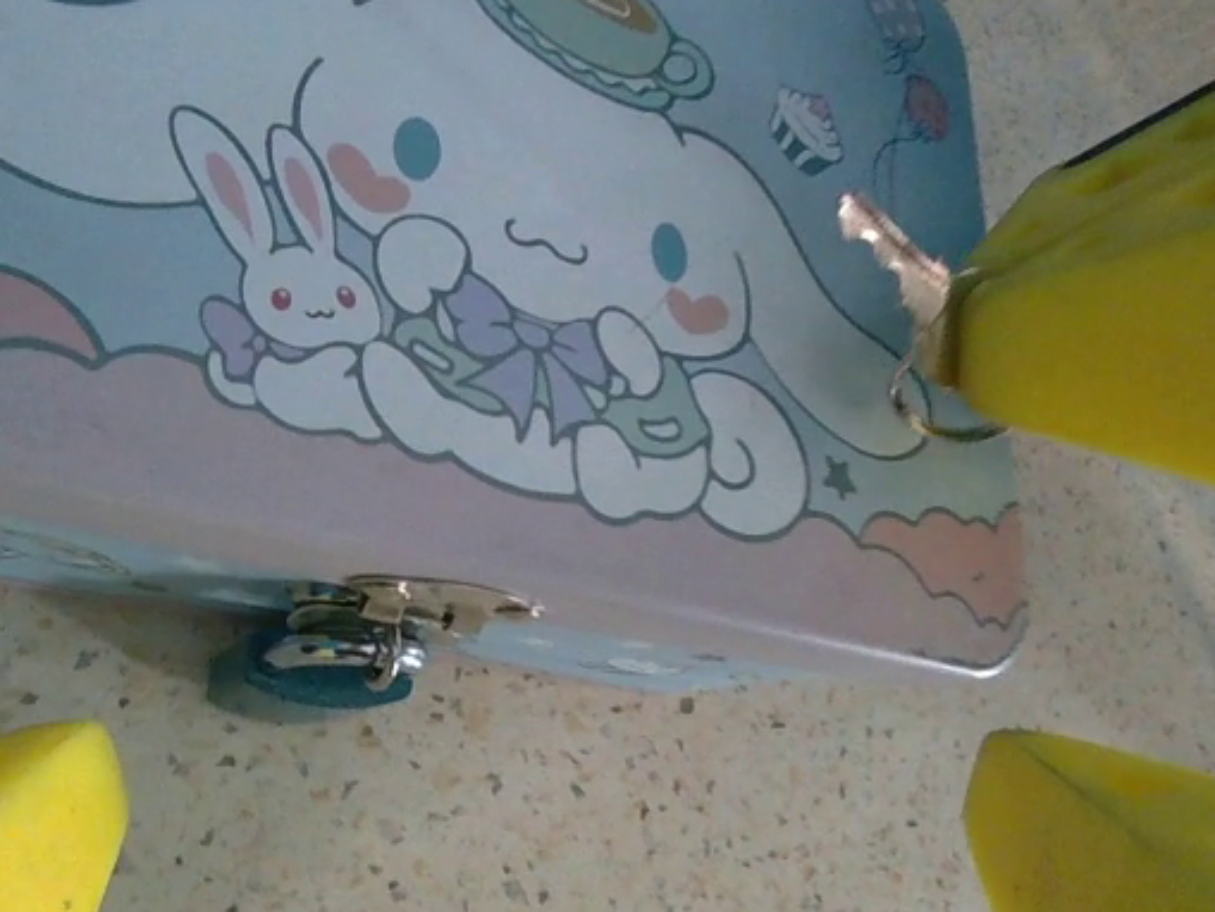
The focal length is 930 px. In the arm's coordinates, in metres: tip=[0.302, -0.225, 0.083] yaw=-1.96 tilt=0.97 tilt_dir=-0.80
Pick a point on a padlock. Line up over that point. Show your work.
Padlock: pixel (316, 667)
Spot straight below the gripper: (320, 787)
Gap right in the image ≈ -0.013 m
Gap up in the image ≈ 0.014 m
Image right, in the arm's axes = (cos(yaw), sin(yaw)) = (cos(-1.96), sin(-1.96)) = (-0.379, -0.925)
Image up, in the arm's axes = (-sin(yaw), cos(yaw)) = (0.925, -0.379)
Move = gap right × image right + gap up × image up = -0.013 × (-0.379, -0.925) + 0.014 × (0.925, -0.379) = (0.018, 0.007) m
Target = tip + move = (0.302, -0.225) + (0.018, 0.007) = (0.320, -0.218) m
Length of the move = √(0.018² + 0.007²) = 0.019 m
Lined up before moving (within 0.02 m)? 0.019 < 0.02, so yes
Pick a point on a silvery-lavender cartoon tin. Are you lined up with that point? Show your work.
Silvery-lavender cartoon tin: pixel (244, 175)
Spot straight below the gripper: (320, 787)
Gap right in the image ≈ -0.038 m
Gap up in the image ≈ 0.055 m
Image right, in the arm's axes = (cos(yaw), sin(yaw)) = (cos(-1.96), sin(-1.96)) = (-0.379, -0.925)
Image up, in the arm's axes = (-sin(yaw), cos(yaw)) = (0.925, -0.379)
Move = gap right × image right + gap up × image up = -0.038 × (-0.379, -0.925) + 0.055 × (0.925, -0.379) = (0.065, 0.014) m
Target = tip + move = (0.302, -0.225) + (0.065, 0.014) = (0.367, -0.211) m
Length of the move = √(0.065² + 0.014²) = 0.066 m
Lined up (within 0.02 m)? 0.066 ≥ 0.02, so no
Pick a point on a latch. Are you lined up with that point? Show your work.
Latch: pixel (392, 605)
Spot straight below the gripper: (320, 787)
Gap right in the image ≈ -0.013 m (as if seen from straight overhead; perspective puts the point's pixel right of the landing spot)
Gap up in the image ≈ 0.018 m
Image right, in the arm's axes = (cos(yaw), sin(yaw)) = (cos(-1.96), sin(-1.96)) = (-0.379, -0.925)
Image up, in the arm's axes = (-sin(yaw), cos(yaw)) = (0.925, -0.379)
Move = gap right × image right + gap up × image up = -0.013 × (-0.379, -0.925) + 0.018 × (0.925, -0.379) = (0.022, 0.005) m
Target = tip + move = (0.302, -0.225) + (0.022, 0.005) = (0.324, -0.220) m
Length of the move = √(0.022² + 0.005²) = 0.023 m
Lined up (within 0.02 m)? 0.023 ≥ 0.02, so no
